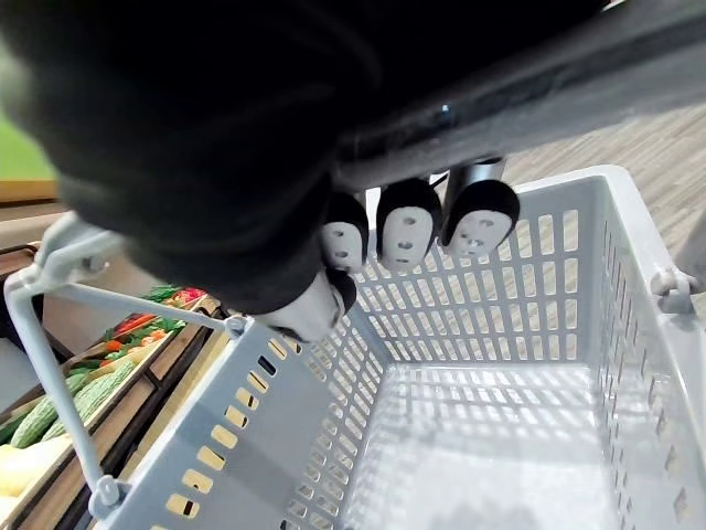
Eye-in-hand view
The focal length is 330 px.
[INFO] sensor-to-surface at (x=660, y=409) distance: 11.4 cm.
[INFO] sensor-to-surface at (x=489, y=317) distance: 30.2 cm.
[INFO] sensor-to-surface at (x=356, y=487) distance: 32.0 cm.
